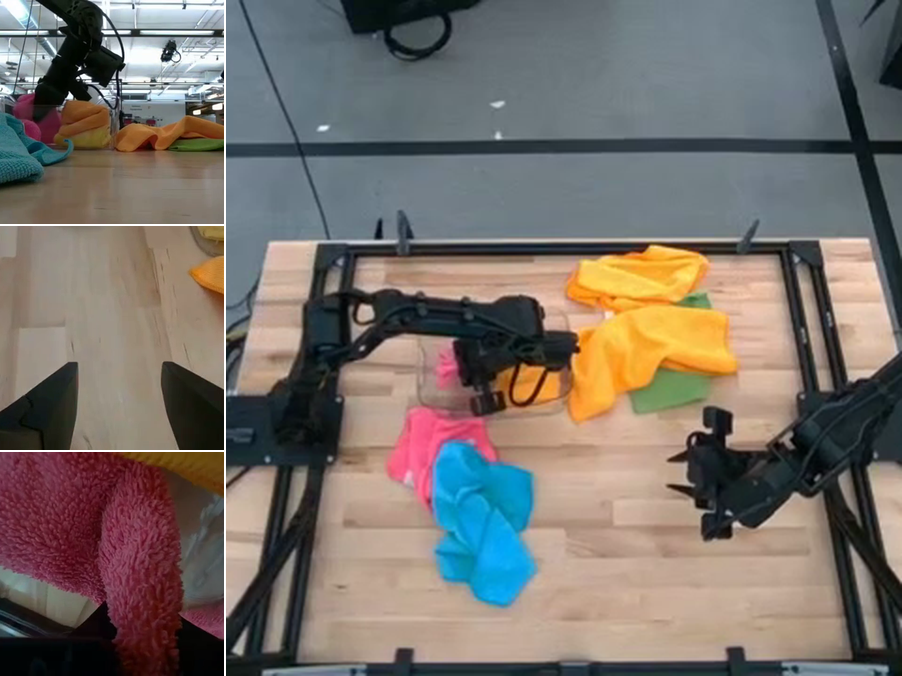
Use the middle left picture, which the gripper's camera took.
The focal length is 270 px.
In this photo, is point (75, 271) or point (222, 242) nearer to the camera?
point (75, 271)

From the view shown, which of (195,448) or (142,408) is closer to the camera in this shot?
(195,448)

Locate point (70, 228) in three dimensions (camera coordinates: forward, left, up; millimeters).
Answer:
(288, 46, 119)

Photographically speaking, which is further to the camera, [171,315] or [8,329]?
[171,315]

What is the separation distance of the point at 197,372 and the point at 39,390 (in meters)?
0.19

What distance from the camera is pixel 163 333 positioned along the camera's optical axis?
0.25 m

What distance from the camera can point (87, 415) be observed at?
214 mm

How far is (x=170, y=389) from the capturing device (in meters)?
0.10

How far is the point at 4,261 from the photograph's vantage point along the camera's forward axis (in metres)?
0.26

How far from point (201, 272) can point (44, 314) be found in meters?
0.17

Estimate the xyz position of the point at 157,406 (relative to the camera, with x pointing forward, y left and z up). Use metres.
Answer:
(0.226, -0.037, -0.056)

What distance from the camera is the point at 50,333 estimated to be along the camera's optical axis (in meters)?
0.24

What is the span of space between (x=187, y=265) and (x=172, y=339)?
92 mm

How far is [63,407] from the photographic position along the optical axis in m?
0.08

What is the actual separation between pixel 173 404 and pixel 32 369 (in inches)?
5.98

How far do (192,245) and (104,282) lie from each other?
0.12m

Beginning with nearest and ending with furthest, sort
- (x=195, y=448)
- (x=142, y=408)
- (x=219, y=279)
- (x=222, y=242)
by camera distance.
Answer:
(x=195, y=448)
(x=142, y=408)
(x=219, y=279)
(x=222, y=242)

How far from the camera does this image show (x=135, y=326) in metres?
0.25

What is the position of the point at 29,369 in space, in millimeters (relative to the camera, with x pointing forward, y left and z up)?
(220, 68, -26)

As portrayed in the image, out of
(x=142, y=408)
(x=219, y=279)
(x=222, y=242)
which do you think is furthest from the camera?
(x=222, y=242)

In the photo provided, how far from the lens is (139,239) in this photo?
0.30 meters

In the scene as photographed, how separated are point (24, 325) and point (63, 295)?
1.83 inches

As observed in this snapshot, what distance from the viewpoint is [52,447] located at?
6.8cm
